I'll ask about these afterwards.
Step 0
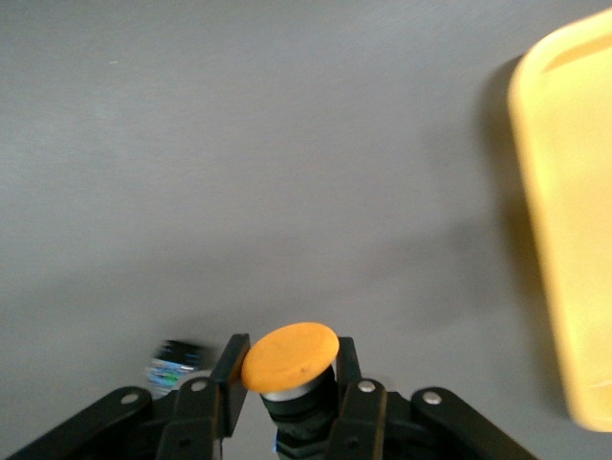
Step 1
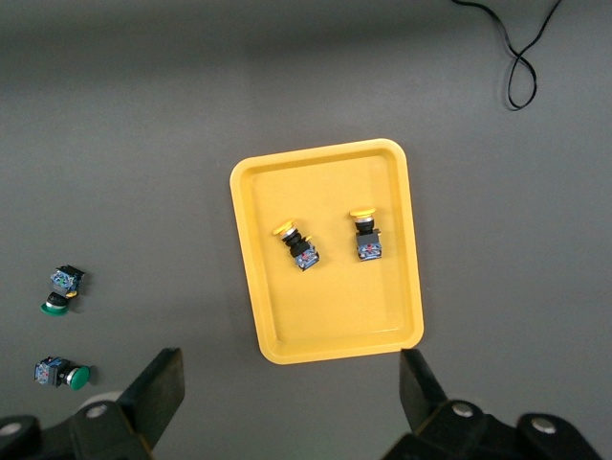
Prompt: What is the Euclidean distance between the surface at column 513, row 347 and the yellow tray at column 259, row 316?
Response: 42.8 centimeters

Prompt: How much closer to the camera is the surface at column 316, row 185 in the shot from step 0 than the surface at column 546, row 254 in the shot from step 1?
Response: 29.2 centimeters

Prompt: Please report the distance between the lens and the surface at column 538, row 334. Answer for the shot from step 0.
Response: 33.0 centimeters

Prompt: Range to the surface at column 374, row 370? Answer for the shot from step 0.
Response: 34.0 centimeters

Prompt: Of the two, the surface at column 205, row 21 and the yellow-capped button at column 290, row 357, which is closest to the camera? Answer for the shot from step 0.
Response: The yellow-capped button at column 290, row 357

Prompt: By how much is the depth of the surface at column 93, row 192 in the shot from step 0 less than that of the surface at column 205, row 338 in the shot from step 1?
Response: 34.5 centimeters

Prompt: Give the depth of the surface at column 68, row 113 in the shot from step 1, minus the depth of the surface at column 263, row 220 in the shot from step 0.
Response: 28.8 centimeters

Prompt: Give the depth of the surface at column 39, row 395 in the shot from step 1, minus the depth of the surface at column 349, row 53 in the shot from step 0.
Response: 40.5 centimeters

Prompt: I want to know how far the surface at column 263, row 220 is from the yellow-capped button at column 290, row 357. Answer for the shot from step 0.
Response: 17.8 centimeters

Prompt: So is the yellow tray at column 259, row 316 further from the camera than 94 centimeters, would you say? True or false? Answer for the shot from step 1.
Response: False

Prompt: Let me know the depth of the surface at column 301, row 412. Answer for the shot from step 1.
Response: 65.2 centimeters

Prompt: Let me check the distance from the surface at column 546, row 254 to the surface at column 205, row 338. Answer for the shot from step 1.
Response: 57.9 centimeters

